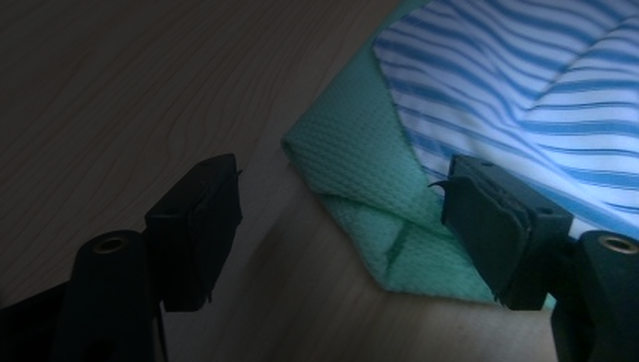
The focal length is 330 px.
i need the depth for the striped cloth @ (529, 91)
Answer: 11.2 cm.
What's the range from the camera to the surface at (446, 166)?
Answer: Looks like 9.8 cm.
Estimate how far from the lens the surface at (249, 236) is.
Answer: The camera is 11.8 cm from the surface at (249, 236).
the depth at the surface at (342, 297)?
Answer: About 10.8 cm from the camera.
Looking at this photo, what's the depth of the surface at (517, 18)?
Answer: 12.4 cm from the camera.
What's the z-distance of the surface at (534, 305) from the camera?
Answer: 6.9 cm, roughly.
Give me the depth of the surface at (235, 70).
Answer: I'd estimate 15.3 cm.
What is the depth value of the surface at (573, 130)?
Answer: Approximately 10.0 cm.
